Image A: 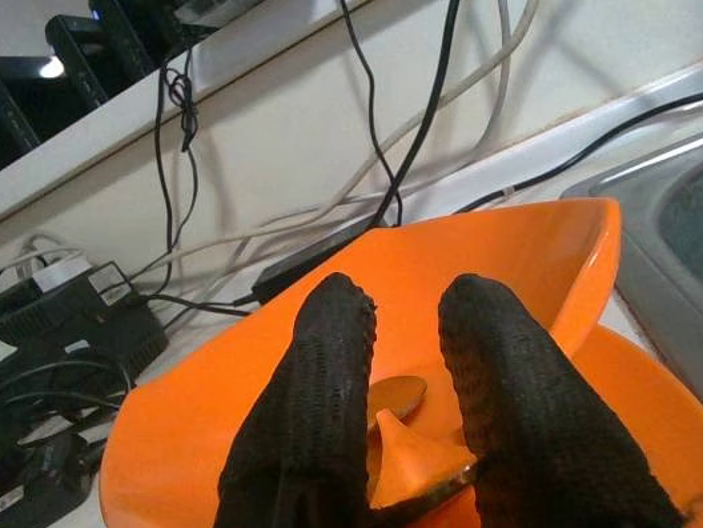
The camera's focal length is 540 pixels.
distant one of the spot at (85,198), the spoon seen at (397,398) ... The spot at (85,198)
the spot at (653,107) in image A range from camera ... 0.437 m
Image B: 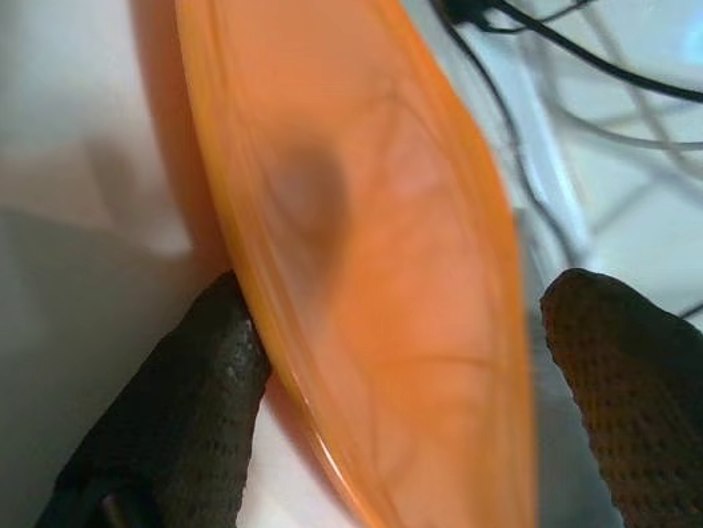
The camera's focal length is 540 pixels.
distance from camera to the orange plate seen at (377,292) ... 0.153 m
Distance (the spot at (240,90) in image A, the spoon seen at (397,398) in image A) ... 0.374 m
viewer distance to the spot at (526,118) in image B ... 0.447 m
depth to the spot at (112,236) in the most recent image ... 0.084 m
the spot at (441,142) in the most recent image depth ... 0.240 m
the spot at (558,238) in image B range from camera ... 0.486 m
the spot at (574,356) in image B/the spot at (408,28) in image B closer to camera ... The spot at (574,356) in image B
